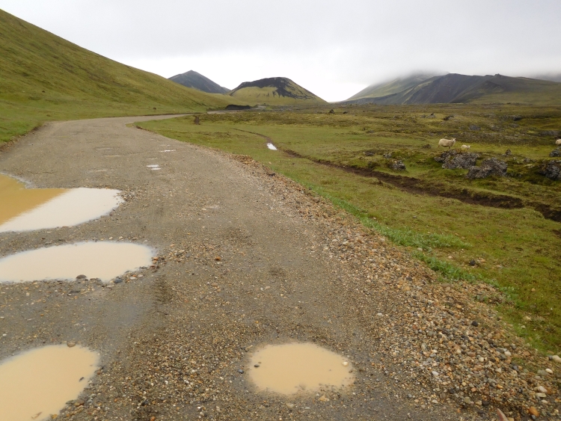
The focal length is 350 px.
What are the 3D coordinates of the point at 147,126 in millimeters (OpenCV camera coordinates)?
(-23763, -15128, 62094)

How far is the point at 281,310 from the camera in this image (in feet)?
30.6

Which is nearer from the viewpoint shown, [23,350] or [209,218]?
[23,350]

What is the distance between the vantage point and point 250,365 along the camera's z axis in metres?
7.41

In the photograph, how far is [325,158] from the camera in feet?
133

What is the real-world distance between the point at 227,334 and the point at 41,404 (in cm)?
368

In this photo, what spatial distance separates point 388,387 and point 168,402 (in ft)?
14.1

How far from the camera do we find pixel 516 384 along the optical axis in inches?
284

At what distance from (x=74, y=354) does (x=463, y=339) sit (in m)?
8.92

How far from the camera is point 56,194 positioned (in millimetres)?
19453

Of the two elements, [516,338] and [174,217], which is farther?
[174,217]

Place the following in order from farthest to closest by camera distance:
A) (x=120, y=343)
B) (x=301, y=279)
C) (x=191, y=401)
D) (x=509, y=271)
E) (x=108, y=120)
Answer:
(x=108, y=120) → (x=509, y=271) → (x=301, y=279) → (x=120, y=343) → (x=191, y=401)

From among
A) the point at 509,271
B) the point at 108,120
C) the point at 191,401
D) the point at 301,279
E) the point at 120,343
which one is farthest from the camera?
the point at 108,120

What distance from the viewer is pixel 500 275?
1320 cm

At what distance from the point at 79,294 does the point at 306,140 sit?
50.0m

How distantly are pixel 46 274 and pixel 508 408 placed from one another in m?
12.4

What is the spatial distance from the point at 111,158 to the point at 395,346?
28.6 meters

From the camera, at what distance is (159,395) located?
6461mm

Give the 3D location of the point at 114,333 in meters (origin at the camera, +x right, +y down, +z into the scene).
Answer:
(-3.90, 2.87, 8.12)

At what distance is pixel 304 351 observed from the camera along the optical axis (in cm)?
799

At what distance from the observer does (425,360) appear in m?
7.75

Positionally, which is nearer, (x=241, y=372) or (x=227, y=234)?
(x=241, y=372)

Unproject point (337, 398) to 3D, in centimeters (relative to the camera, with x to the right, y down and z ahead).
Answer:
(111, 365, 672)
